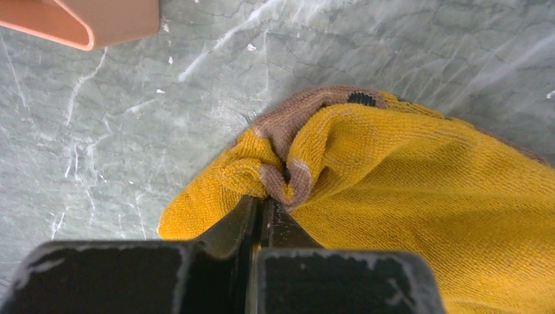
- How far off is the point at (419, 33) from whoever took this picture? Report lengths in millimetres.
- About 115 mm from the camera.
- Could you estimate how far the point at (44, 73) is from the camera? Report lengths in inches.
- Maybe 7.1 in.
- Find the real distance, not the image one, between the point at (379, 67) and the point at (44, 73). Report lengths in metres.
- That's roughly 0.203 m.
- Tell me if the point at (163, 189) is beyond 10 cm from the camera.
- yep
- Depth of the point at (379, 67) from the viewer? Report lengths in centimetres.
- The camera is 12.5 cm from the point at (379, 67).
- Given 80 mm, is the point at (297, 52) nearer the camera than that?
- nope
